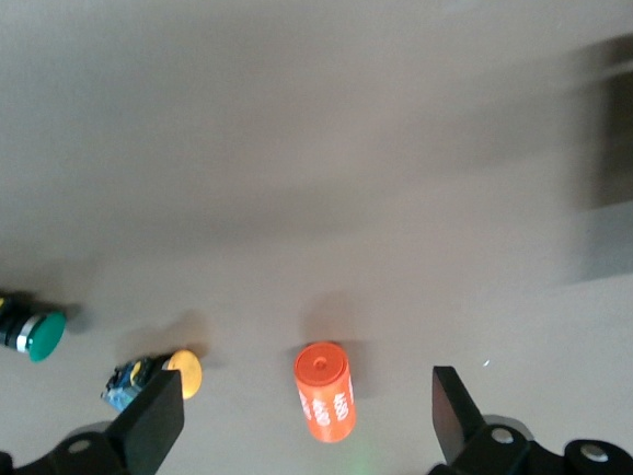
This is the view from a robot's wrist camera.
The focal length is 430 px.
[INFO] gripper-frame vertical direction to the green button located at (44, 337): Down
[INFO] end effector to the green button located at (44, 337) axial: 154 millimeters
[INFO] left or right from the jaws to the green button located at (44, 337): Left
